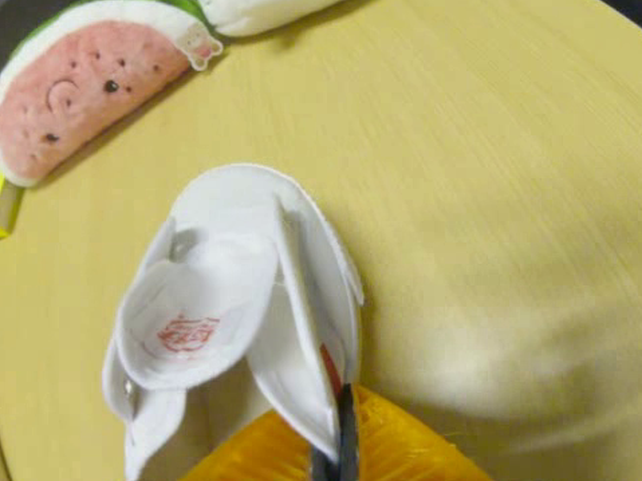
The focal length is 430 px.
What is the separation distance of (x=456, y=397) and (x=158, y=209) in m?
0.268

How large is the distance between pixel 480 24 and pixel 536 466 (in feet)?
1.178

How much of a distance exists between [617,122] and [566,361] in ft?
0.566

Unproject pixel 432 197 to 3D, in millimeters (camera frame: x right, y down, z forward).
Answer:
(65, -28, 245)

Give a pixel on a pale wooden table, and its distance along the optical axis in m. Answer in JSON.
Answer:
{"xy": [581, 216], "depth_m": 0.203}

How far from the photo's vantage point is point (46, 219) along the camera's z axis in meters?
0.401

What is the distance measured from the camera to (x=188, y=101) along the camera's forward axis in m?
0.397

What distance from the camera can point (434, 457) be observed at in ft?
0.322

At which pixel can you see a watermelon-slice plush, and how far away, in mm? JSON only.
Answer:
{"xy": [83, 90], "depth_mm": 347}

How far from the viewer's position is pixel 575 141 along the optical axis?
8.78 inches

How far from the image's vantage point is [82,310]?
1.023ft

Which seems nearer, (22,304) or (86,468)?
(86,468)

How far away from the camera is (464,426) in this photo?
0.177 metres

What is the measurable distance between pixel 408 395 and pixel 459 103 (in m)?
0.214

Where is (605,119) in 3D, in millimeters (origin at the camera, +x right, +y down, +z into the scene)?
(180, -83, 220)

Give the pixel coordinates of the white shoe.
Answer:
[231,308]

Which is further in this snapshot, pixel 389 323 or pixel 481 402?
pixel 389 323

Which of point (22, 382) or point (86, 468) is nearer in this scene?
point (86, 468)

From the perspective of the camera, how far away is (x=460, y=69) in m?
0.283

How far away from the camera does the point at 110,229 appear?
345 mm
